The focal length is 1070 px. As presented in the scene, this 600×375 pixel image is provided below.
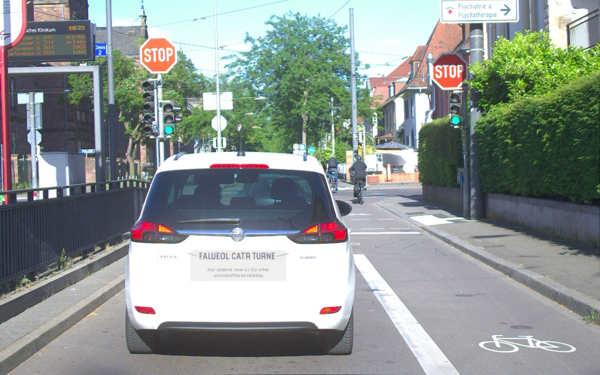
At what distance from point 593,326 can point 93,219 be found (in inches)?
266

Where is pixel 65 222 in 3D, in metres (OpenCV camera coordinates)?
(-2.70, 0.45, 12.43)

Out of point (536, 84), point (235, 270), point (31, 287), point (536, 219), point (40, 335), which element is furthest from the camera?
point (536, 84)

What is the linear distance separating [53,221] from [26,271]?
1288 millimetres

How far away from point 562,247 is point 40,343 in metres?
10.3

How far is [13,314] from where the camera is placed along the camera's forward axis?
9.57m

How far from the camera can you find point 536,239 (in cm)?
1852

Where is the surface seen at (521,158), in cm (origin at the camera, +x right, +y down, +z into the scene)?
(442, -49, 2114)

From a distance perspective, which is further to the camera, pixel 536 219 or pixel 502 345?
pixel 536 219

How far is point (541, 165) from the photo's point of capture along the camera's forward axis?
760 inches

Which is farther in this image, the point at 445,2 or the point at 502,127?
the point at 445,2

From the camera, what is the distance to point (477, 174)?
26.3 m

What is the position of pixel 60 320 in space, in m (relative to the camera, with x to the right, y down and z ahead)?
(-2.16, 1.23, 9.72)

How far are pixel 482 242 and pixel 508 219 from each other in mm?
4845

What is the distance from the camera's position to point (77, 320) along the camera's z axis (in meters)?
9.94

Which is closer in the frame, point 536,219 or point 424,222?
point 536,219

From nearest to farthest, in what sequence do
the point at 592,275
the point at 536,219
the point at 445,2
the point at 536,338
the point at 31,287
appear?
the point at 536,338 < the point at 31,287 < the point at 592,275 < the point at 536,219 < the point at 445,2

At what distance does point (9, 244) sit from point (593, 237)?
986cm

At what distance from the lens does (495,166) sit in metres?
23.9

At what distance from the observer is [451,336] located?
32.0 ft

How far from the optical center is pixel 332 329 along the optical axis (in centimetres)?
772

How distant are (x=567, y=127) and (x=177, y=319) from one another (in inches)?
442

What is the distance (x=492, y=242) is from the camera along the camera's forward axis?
1865cm
